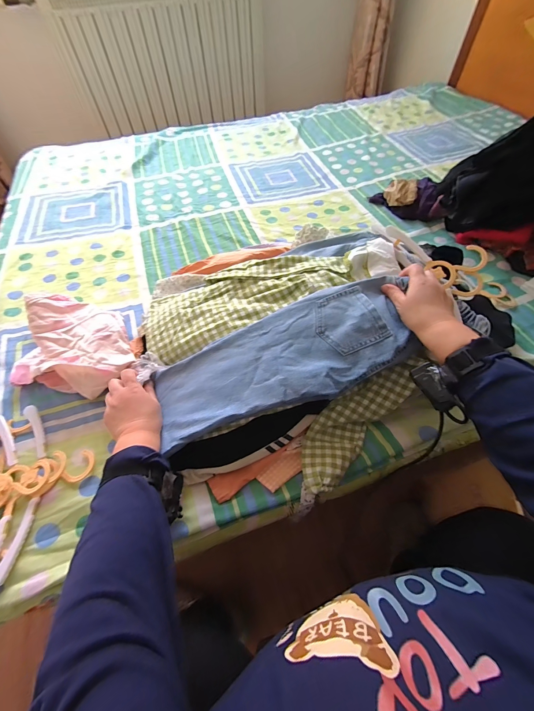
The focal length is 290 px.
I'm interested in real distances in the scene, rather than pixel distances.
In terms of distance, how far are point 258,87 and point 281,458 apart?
2.099 meters

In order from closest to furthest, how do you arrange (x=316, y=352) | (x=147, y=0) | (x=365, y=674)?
1. (x=365, y=674)
2. (x=316, y=352)
3. (x=147, y=0)

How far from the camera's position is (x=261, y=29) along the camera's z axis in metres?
1.487

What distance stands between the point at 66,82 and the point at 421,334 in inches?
79.40

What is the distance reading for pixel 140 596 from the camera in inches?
10.12

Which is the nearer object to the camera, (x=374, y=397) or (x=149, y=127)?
(x=374, y=397)

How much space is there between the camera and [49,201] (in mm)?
920

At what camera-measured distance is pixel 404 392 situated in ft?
1.566

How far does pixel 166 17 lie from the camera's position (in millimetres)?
1339

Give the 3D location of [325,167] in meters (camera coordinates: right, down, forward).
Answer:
(0.212, -0.684, 1.042)

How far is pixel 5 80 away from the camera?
51.97 inches

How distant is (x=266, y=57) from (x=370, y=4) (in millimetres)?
586

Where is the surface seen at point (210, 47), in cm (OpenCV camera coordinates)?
(-28.9, -158.5, 147.6)

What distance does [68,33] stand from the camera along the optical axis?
4.202 ft

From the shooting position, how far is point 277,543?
76.1 centimetres

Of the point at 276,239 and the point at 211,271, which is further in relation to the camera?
the point at 276,239

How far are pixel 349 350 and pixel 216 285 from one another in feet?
1.012

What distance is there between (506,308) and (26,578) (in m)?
0.978

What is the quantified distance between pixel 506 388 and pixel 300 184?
892 mm

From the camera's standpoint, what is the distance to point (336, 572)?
2.396 ft

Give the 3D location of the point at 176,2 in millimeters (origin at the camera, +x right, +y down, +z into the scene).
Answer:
(-417, -1627, 1319)

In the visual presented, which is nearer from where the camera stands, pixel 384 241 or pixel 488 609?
pixel 488 609

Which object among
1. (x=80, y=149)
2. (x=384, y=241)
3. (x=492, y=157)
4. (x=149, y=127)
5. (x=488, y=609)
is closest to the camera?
(x=488, y=609)
